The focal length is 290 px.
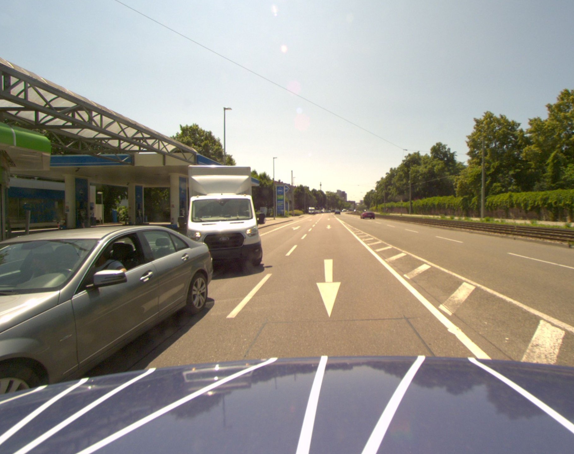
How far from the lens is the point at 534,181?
32422mm

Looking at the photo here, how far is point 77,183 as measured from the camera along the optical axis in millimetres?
27320

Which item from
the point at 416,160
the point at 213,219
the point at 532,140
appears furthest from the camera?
the point at 416,160

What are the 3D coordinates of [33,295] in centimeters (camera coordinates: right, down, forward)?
(-281, 75, 372)

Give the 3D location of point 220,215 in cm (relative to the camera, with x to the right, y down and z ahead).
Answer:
(-186, -34, 877)

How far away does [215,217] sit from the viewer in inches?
380

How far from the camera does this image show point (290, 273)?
26.0ft

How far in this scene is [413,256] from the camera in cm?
922

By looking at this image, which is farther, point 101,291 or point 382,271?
point 382,271

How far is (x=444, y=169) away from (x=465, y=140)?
1863 cm

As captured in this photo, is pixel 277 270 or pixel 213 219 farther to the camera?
pixel 213 219

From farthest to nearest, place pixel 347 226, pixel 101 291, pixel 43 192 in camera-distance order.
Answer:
pixel 43 192
pixel 347 226
pixel 101 291

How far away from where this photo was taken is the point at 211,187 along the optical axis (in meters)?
9.98

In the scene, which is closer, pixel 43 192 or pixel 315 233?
pixel 315 233

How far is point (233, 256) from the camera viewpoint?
7.52 m

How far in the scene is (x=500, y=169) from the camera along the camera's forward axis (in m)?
34.2

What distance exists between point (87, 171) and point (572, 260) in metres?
29.5

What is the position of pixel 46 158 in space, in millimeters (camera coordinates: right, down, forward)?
(-7482, -2186, 10146)

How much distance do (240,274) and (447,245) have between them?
902 centimetres

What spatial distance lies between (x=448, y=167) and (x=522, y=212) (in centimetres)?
4237

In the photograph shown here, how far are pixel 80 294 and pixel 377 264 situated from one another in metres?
7.06

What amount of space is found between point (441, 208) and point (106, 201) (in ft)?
175

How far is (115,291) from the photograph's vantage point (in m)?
3.31
